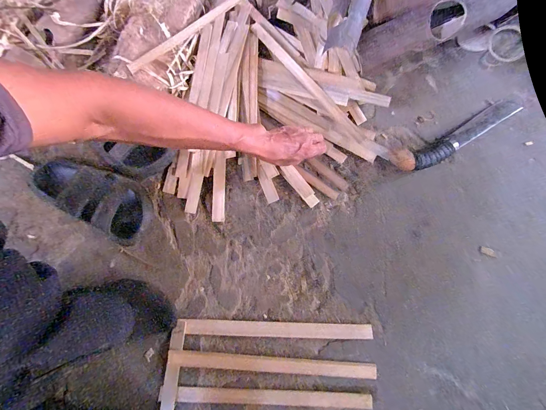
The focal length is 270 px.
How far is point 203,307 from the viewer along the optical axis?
18.62 inches

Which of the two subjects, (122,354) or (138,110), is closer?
(138,110)

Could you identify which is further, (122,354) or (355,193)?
(355,193)

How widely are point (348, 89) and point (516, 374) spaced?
0.620 m

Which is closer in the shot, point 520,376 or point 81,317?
point 81,317

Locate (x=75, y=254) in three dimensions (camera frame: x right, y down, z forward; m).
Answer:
(-0.364, 0.091, 0.498)

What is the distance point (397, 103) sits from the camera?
586 mm

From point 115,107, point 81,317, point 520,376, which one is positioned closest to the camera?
point 115,107

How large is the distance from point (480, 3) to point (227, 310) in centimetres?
73.4

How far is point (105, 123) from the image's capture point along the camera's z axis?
284 millimetres

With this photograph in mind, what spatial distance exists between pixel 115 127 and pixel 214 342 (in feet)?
1.193

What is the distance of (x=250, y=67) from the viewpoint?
0.573 m

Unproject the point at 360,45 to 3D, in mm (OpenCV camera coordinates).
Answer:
(180, -329, 559)

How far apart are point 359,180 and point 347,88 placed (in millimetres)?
192

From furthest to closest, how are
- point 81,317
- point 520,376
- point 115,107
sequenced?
point 520,376 → point 81,317 → point 115,107

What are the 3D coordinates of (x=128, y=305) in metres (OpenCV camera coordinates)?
(-0.241, 0.168, 0.452)

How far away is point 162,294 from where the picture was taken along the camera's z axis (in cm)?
47.0

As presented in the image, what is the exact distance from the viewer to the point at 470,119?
0.570m

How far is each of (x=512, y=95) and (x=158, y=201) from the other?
0.771m

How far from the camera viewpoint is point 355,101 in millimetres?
562

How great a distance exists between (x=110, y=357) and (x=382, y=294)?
18.40 inches

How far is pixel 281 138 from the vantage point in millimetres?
458

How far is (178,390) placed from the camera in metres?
0.437
